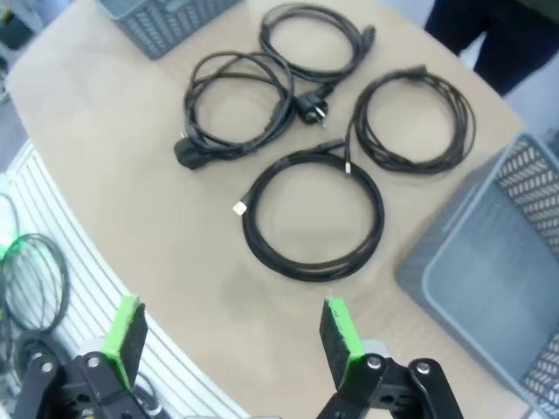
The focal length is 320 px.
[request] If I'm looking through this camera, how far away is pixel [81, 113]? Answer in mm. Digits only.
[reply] 442
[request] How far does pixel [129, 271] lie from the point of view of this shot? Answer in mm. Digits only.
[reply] 400
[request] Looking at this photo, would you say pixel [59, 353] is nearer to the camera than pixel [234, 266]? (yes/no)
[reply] No
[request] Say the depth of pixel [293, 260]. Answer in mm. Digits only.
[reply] 384
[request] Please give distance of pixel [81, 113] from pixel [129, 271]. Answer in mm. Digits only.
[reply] 283
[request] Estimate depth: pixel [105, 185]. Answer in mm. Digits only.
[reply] 419
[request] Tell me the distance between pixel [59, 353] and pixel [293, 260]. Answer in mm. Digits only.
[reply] 571
